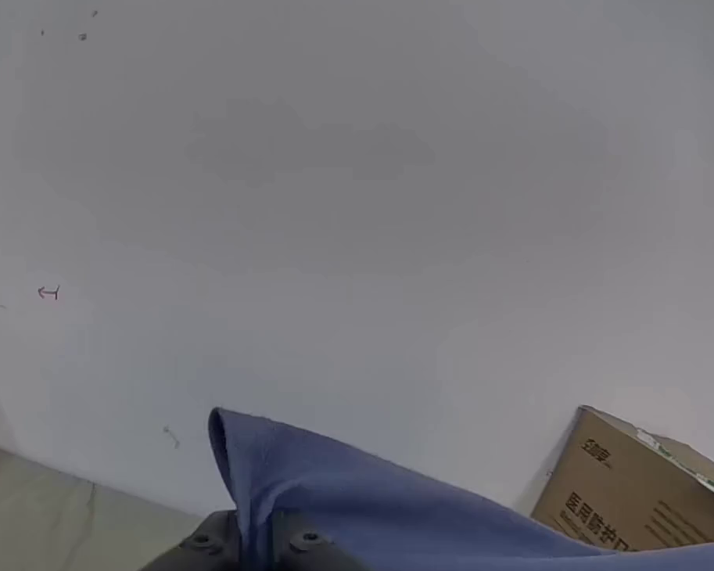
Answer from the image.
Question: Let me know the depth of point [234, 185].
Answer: Roughly 32.3in.

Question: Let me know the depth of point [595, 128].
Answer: Roughly 38.3in.

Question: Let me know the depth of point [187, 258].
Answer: Roughly 32.0in.

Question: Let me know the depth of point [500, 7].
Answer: Roughly 35.5in.

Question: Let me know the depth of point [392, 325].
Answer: Roughly 35.9in.

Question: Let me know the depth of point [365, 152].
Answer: Roughly 34.2in.

